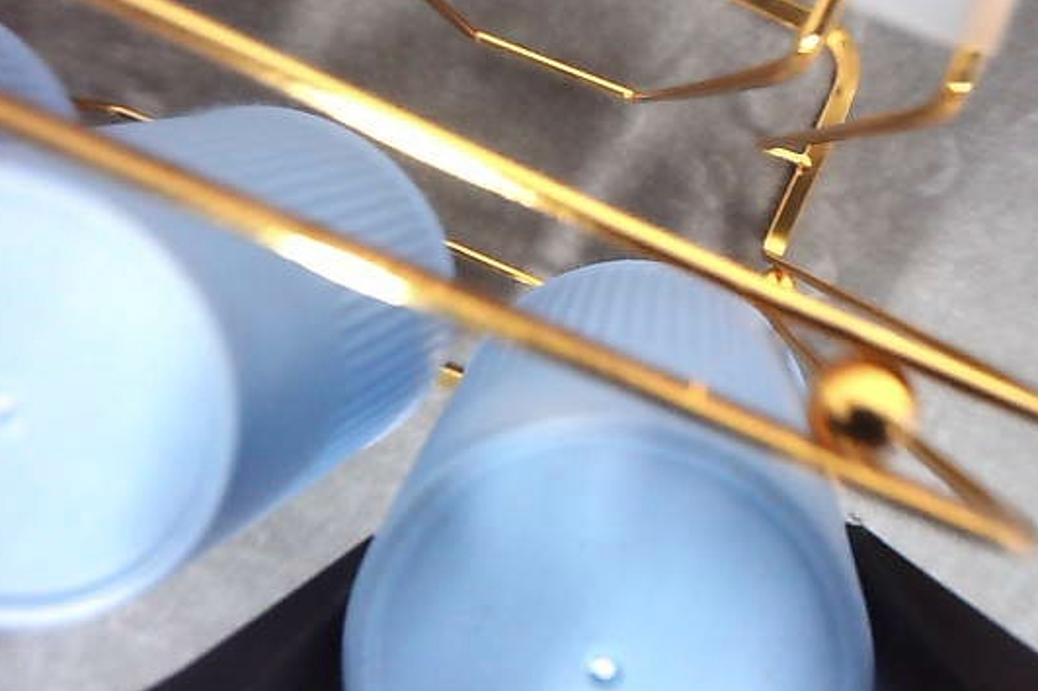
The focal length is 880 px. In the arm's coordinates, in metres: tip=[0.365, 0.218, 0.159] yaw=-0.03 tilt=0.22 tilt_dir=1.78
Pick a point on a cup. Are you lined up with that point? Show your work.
Cup: pixel (603, 650)
Going straight down, the gripper lands at: (617, 564)
Offset right in the picture ≈ 0.000 m
Offset up in the picture ≈ 0.004 m
Picture right, in the arm's axes = (cos(yaw), sin(yaw)) = (cos(-0.03), sin(-0.03)) = (1.000, -0.030)
Picture up, in the arm's axes = (-sin(yaw), cos(yaw)) = (0.030, 1.000)
Move = offset right × picture right + offset up × picture up = 0.000 × (1.000, -0.030) + 0.004 × (0.030, 1.000) = (0.000, 0.004) m
Goal = tip + move = (0.365, 0.218) + (0.000, 0.004) = (0.365, 0.222) m
Length of the move = √(0.000² + 0.004²) = 0.004 m
Lined up (within 0.02 m)? 0.004 < 0.02, so yes
